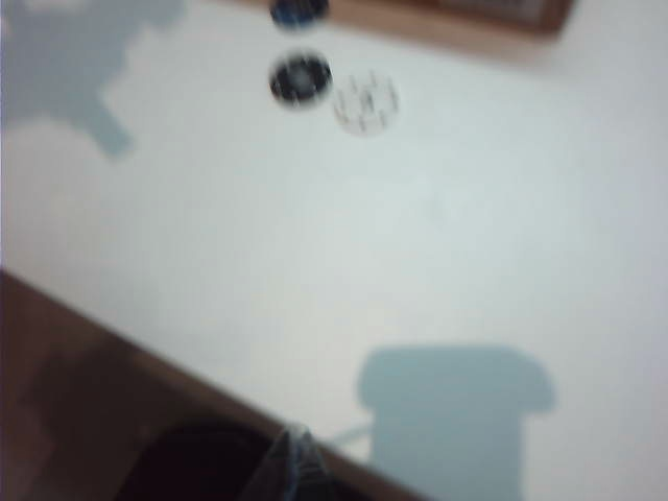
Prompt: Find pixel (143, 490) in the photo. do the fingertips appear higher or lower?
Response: Higher

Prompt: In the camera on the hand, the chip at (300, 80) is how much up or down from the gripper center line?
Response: Up 0.6 inches

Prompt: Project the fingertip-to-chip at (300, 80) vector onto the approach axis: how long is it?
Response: 9.8 inches

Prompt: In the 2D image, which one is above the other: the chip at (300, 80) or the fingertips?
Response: The chip at (300, 80)

